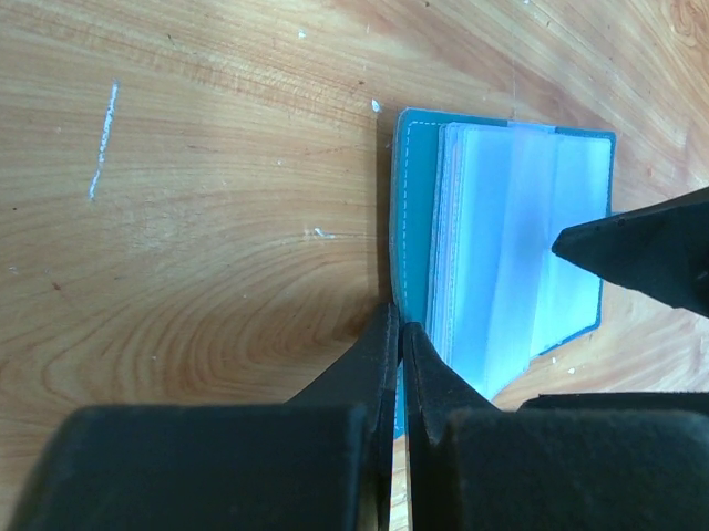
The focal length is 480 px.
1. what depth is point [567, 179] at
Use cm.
Roughly 20.1 cm.
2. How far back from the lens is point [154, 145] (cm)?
10.2 cm, roughly.
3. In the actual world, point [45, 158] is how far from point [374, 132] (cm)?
Just about 7.9 cm.
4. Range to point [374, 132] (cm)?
Approximately 13.8 cm.
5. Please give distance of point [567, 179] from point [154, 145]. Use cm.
They're about 16.7 cm apart.
